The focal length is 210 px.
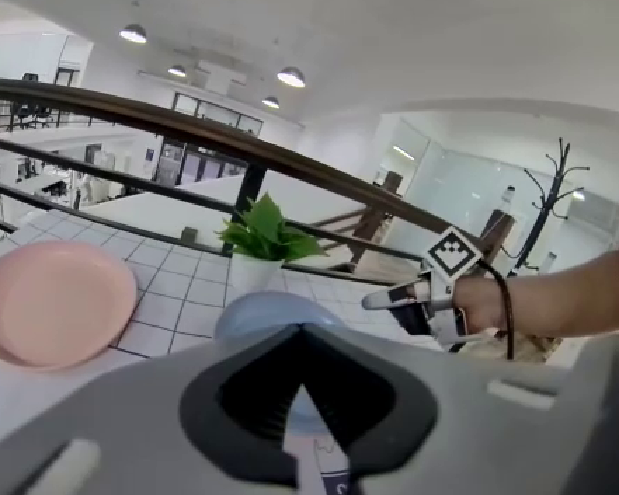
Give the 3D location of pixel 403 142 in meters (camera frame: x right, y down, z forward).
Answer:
(1.789, -1.925, 3.489)

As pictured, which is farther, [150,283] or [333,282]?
[333,282]

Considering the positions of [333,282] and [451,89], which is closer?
[333,282]

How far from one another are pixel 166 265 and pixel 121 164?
25.004 feet

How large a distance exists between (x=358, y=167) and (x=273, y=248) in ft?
10.880

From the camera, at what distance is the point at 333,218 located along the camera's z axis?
2.420 m

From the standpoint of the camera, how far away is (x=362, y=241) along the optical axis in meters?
0.872

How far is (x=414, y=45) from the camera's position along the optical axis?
6.299 feet

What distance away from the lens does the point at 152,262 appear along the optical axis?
35.2cm

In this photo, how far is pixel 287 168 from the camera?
1.993 feet

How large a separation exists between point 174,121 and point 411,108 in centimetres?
280.8

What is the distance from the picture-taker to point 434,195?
12.050 feet

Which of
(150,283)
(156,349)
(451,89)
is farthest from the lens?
(451,89)

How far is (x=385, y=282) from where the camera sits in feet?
3.443

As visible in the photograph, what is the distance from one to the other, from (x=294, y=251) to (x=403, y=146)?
4100 mm

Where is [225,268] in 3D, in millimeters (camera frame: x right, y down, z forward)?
(-186, 49, 448)

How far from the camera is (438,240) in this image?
11.59 inches

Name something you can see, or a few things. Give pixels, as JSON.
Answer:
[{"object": "blue plate", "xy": [264, 314]}, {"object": "pink plate", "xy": [54, 303]}]
